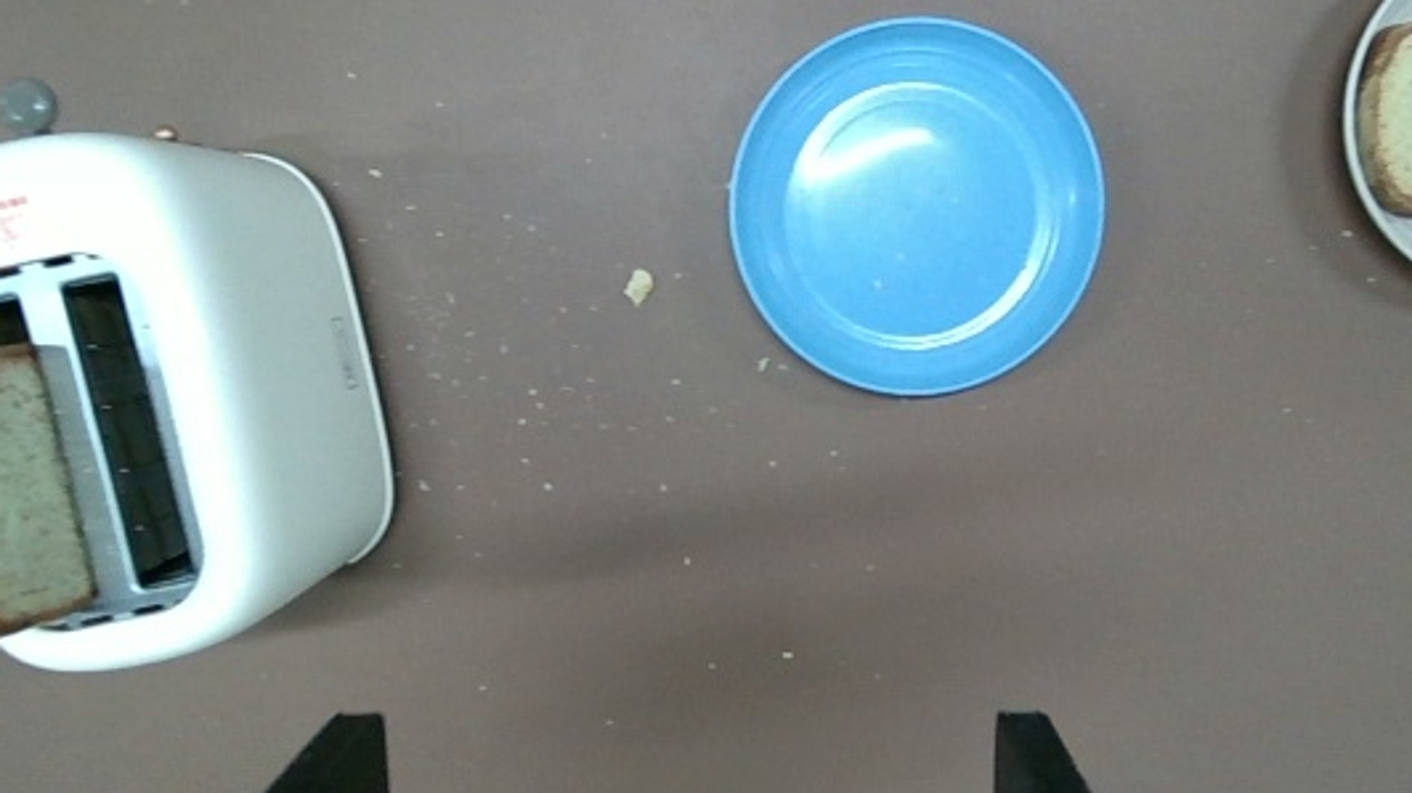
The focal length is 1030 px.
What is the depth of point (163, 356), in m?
0.410
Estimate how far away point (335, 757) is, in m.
0.134
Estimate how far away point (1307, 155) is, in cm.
56.8
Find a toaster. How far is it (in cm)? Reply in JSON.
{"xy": [171, 274], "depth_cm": 41.1}
